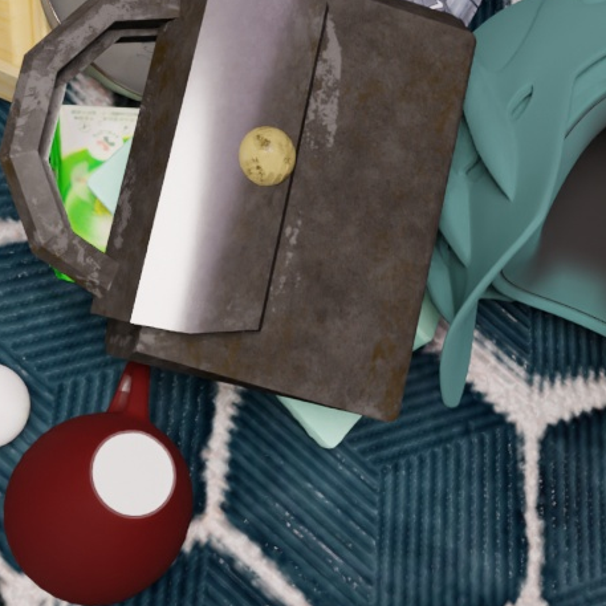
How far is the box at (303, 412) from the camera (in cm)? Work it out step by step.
Edge pixels: (114, 150), (362, 417)
True span ≈ 18.8 cm
Apparent span = √((362 − 114)² + (417 − 150)²) = 364 px
Focal length ≈ 1220 px
Distance from the camera = focal length × true span ÷ apparent span = 1220 × 18.8 ÷ 364 = 63.0 cm
